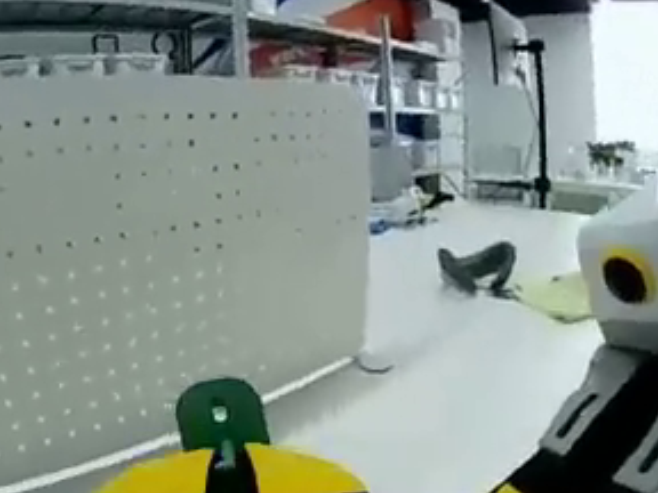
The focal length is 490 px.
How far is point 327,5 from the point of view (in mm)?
3996

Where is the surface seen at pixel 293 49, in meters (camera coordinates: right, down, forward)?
(-0.241, -1.609, 3.722)

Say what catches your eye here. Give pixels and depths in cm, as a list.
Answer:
- perforated mounting plate [46, 279]: 34.7 cm

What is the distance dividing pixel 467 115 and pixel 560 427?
18.327ft

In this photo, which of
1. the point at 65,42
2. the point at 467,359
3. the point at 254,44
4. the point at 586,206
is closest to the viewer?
the point at 467,359

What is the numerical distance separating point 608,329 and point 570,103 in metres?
5.89

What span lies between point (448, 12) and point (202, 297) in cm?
557.2

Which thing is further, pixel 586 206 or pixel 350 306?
pixel 586 206

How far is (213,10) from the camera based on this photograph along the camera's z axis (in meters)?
2.51

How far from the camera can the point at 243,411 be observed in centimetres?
12.8

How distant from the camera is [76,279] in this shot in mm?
366

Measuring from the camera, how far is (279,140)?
51.2cm

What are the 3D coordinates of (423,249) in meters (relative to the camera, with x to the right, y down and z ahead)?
(0.256, 0.011, 1.284)

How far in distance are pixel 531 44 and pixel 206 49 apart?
218.4cm

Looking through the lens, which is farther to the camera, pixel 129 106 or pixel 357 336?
pixel 357 336

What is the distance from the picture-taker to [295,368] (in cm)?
59.1

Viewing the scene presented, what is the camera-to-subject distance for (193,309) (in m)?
0.46

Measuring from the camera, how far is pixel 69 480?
0.38 m
